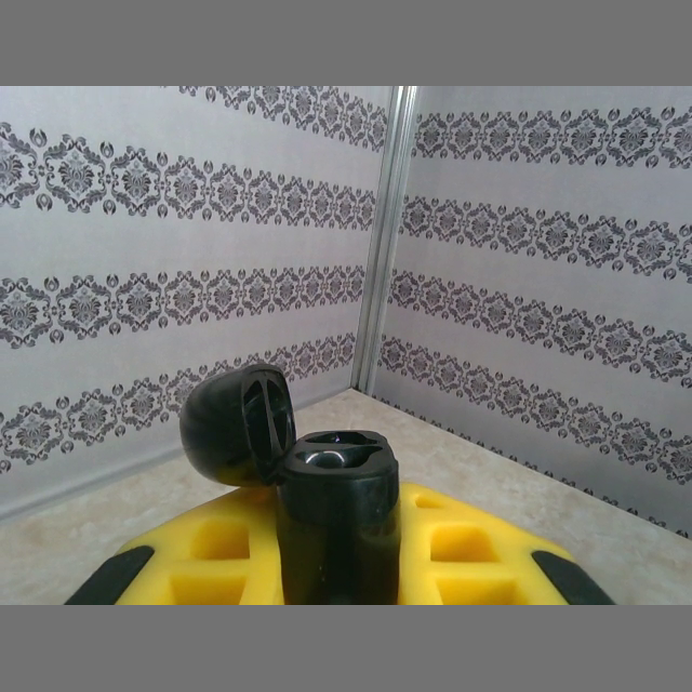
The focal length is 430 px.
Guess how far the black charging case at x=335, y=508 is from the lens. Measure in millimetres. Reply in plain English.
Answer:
It's about 61 mm away.
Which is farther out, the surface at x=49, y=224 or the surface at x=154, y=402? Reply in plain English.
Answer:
Looks like the surface at x=154, y=402.
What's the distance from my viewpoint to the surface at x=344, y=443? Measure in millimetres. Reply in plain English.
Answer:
About 92 mm from the camera.
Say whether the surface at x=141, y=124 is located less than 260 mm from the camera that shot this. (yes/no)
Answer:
no
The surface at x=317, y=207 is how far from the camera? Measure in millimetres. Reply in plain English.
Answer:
Approximately 676 mm.
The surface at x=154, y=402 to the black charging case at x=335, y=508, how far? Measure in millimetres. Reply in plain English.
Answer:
550 mm
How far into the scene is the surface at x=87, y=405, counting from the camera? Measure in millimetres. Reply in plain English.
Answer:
Roughly 486 mm.
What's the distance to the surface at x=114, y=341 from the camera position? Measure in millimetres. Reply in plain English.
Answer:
About 490 mm.
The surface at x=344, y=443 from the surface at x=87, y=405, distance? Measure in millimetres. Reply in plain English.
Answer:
Just about 493 mm.
